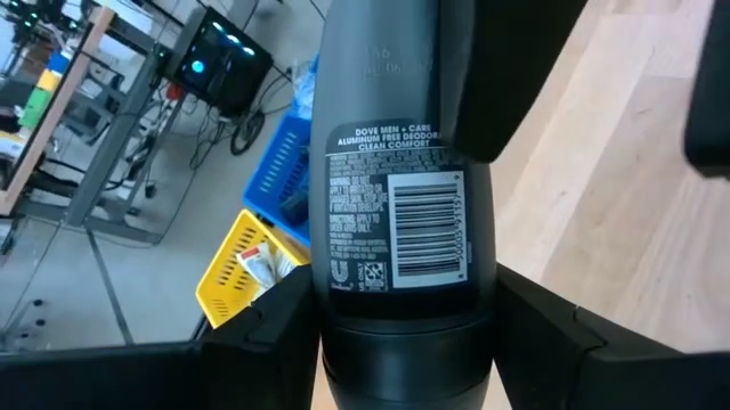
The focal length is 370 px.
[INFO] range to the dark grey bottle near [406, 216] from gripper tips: 3.7 centimetres
